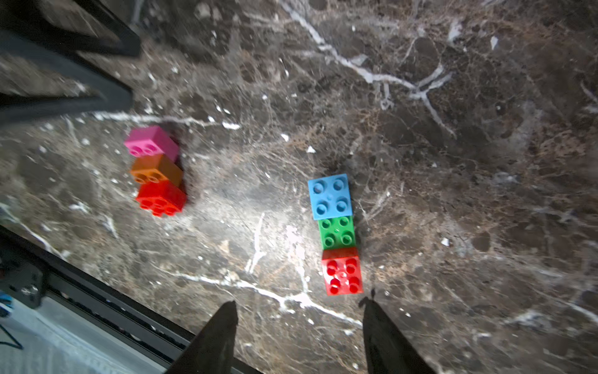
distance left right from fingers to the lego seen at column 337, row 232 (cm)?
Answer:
Right: 3.7 cm
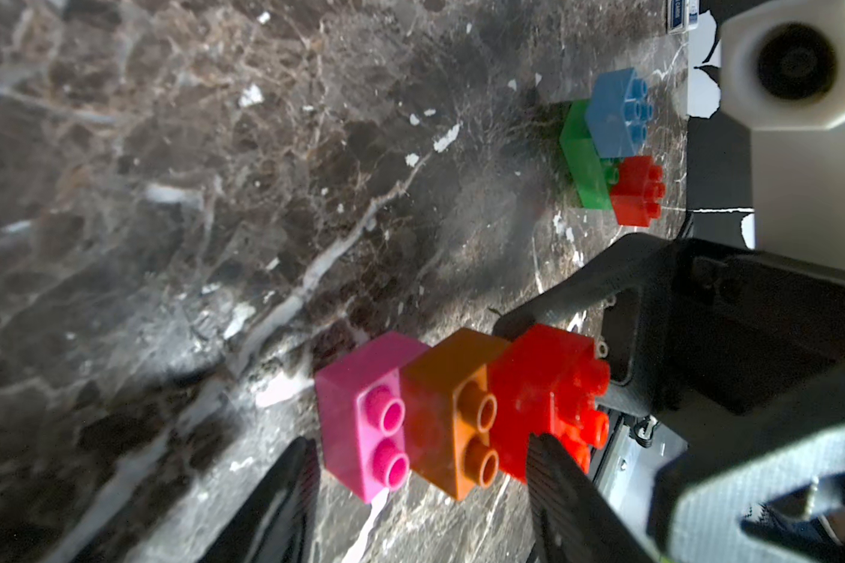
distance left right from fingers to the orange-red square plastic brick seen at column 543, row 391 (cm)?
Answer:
Right: 3.1 cm
